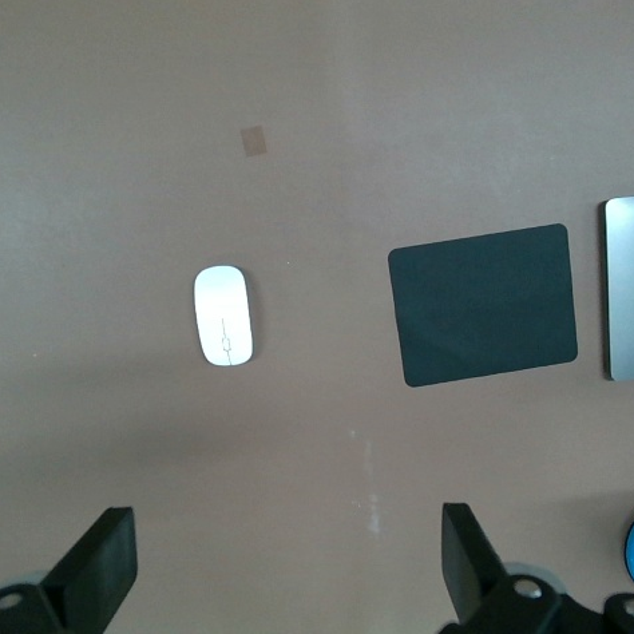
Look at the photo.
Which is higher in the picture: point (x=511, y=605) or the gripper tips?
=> The gripper tips are higher in the picture.
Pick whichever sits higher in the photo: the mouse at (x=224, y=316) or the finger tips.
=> The mouse at (x=224, y=316) is higher in the photo.
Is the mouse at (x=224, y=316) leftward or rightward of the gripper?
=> I'm going with left.
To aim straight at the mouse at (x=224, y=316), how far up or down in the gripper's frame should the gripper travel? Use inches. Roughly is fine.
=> Nudge it 1 in up.
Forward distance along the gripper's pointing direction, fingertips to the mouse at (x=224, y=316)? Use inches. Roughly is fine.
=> About 17 in, forward only.
